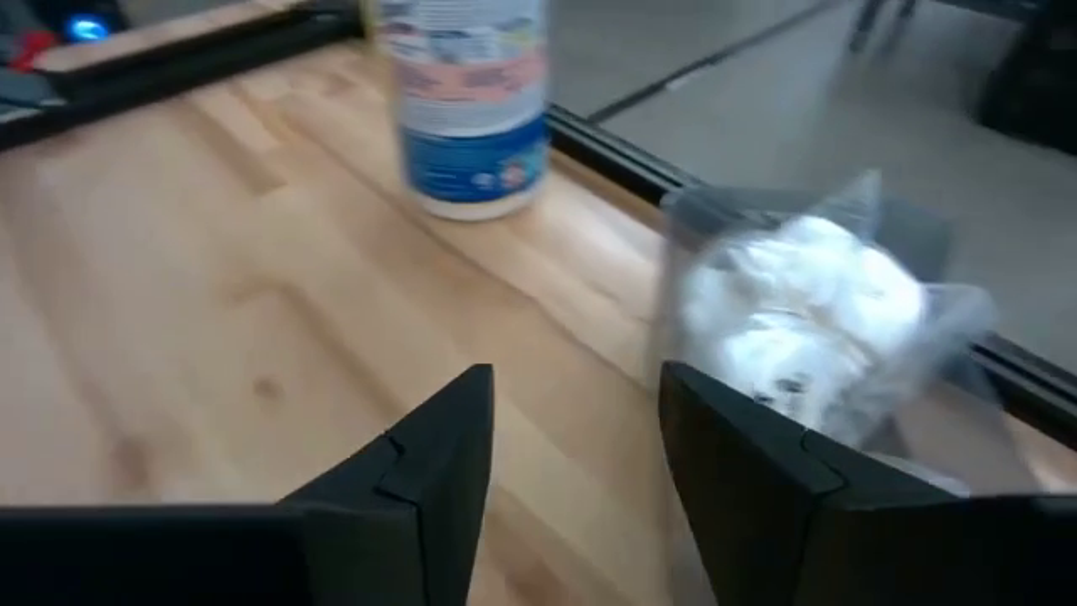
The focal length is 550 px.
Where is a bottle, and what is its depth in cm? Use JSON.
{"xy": [465, 44], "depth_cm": 29.5}
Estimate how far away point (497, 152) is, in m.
0.350
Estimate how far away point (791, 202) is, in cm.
28.1
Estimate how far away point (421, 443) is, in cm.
7.2
